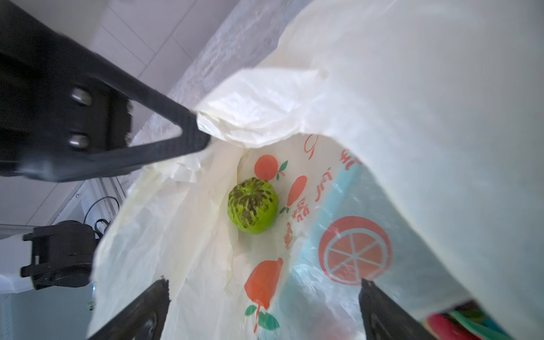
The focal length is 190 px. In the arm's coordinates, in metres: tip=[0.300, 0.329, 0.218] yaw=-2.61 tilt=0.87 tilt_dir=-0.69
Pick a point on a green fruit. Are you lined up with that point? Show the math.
Green fruit: at (252, 210)
Spot straight below the gripper: (316, 262)
Gap right in the picture ≈ -0.060 m
Gap up in the picture ≈ 0.055 m
Picture right, in the arm's axes = (cos(yaw), sin(yaw)) = (cos(-2.61), sin(-2.61)) = (-0.862, -0.507)
Picture up, in the arm's axes = (-sin(yaw), cos(yaw)) = (0.507, -0.862)
Move = gap right × picture right + gap up × picture up = -0.060 × (-0.862, -0.507) + 0.055 × (0.507, -0.862) = (0.080, -0.017) m
Target = tip + move = (0.300, 0.329) + (0.080, -0.017) = (0.380, 0.312) m
Distance to move = √(0.080² + (-0.017)²) = 0.082 m
Lined up (within 0.02 m)? 0.082 ≥ 0.02, so no
